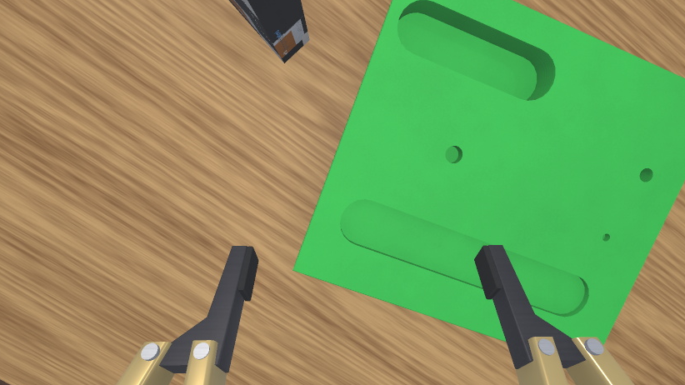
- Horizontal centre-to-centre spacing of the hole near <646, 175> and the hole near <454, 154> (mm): 108
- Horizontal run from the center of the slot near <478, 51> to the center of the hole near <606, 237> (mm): 125
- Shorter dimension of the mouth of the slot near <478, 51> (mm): 26
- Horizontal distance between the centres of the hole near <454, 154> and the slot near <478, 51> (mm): 52
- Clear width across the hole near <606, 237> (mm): 4
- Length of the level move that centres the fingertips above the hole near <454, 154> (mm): 62
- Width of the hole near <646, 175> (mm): 8
